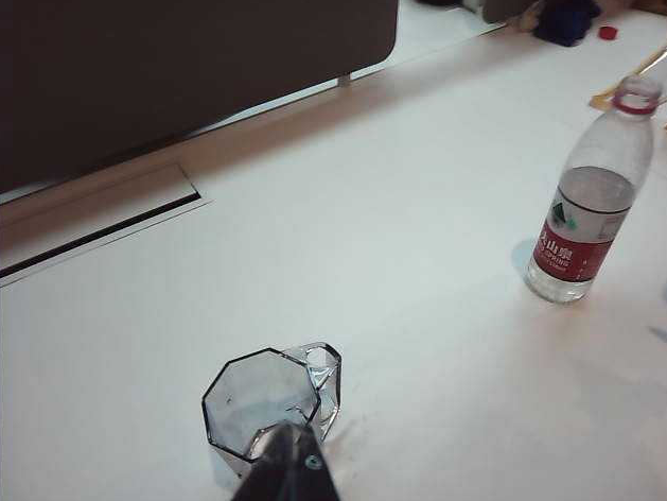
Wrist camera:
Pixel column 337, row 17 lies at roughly 73.1 cm from the camera.
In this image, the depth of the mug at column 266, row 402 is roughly 39.4 cm.
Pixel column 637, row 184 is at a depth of 39.3 cm.
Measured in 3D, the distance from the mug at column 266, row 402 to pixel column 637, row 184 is 35.4 cm.
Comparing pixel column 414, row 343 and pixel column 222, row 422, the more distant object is pixel column 414, row 343.
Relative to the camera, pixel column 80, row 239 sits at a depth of 60.5 cm.
